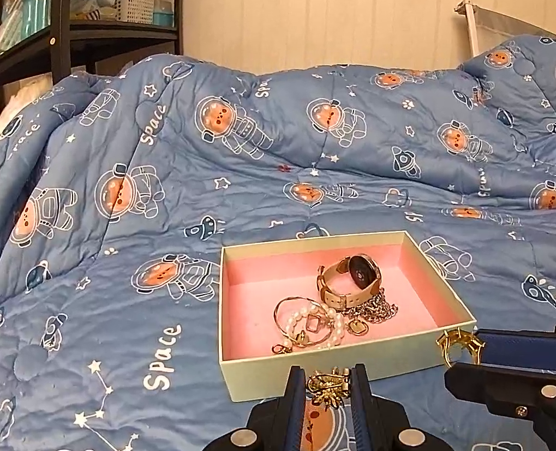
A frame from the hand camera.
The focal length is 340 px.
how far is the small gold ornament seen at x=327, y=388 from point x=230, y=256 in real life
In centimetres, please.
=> Just about 23.4 centimetres.
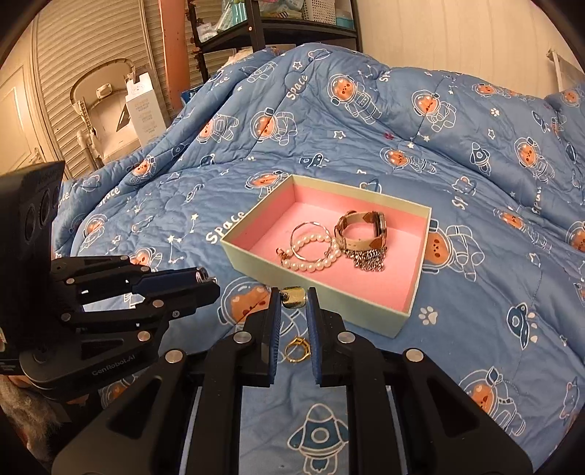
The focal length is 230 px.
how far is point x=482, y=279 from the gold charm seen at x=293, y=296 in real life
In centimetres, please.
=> Just about 23.4 centimetres.
